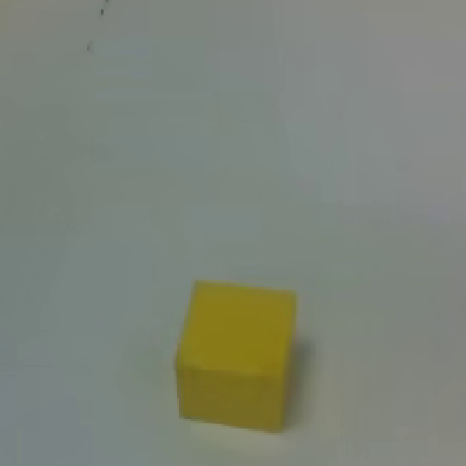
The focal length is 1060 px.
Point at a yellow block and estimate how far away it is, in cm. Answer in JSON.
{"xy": [239, 331], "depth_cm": 39.2}
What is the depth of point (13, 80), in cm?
55.1
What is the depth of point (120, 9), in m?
0.580
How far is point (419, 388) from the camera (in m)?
0.411
